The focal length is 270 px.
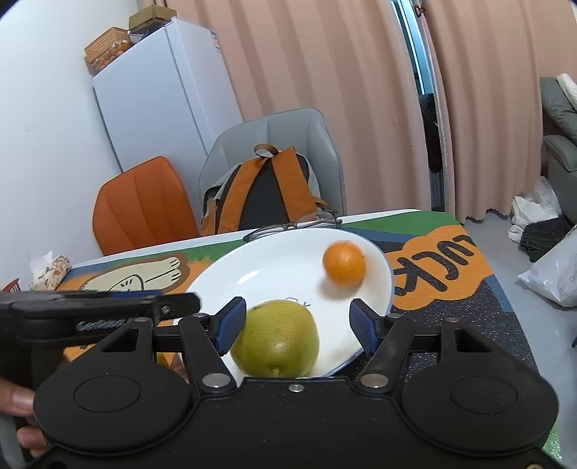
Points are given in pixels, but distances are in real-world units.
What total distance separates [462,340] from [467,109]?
59.49 inches

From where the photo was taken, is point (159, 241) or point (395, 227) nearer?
point (395, 227)

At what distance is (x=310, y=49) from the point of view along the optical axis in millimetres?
1120

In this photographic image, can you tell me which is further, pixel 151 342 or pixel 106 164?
pixel 106 164

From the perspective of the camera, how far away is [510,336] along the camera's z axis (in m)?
0.15

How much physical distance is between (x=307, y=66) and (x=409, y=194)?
898 mm

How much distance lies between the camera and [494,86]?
0.99 metres

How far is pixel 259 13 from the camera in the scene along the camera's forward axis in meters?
1.04

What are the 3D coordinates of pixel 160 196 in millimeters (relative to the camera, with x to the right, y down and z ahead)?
(-558, -173, 997)

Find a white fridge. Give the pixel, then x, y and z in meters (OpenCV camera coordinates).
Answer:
[162,94], at (-0.550, -0.591, 0.892)

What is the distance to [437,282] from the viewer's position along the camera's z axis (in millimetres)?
236

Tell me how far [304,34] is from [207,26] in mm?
554

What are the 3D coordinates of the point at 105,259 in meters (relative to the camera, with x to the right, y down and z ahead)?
(-0.490, 0.054, 0.560)

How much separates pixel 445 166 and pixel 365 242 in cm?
134.6

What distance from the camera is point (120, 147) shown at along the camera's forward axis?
1.02 m

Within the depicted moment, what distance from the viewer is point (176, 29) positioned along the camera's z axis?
29.29 inches

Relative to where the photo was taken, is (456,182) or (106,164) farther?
(456,182)

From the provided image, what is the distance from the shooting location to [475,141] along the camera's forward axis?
1179 millimetres
